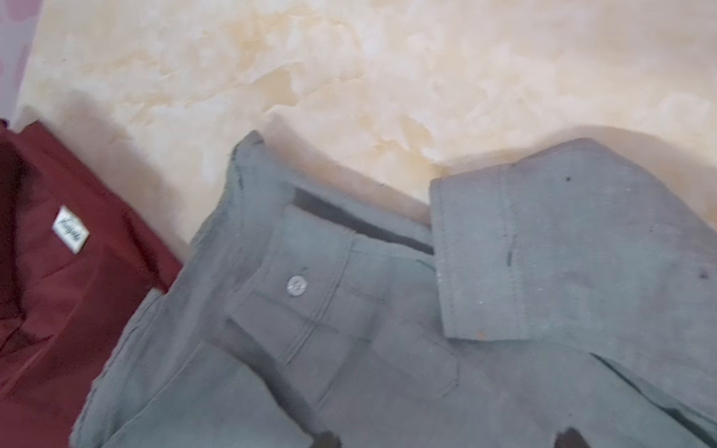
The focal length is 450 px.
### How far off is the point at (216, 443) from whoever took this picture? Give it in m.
0.325 metres

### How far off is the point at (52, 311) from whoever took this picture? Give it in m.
0.391 metres

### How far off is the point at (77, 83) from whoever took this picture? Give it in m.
0.425 metres

